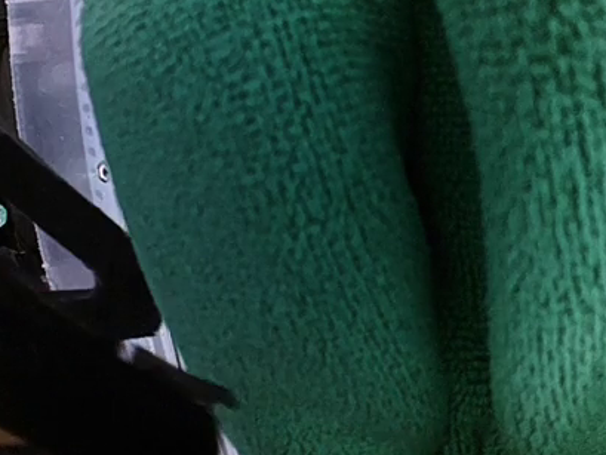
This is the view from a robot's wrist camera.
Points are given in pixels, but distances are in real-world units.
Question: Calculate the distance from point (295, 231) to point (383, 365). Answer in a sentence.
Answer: It's about 1.9 cm.

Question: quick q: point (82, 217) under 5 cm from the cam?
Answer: no

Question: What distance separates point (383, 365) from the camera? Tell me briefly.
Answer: About 5.5 cm from the camera.

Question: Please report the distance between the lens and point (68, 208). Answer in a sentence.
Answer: It's 9.3 cm away.

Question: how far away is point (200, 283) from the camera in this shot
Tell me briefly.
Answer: 5.2 cm from the camera.

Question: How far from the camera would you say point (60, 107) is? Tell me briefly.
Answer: Close to 29.9 cm.

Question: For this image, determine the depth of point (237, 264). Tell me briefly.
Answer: Somewhere near 5.0 cm.

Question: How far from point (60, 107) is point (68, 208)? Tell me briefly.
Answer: Straight line: 24.7 cm.

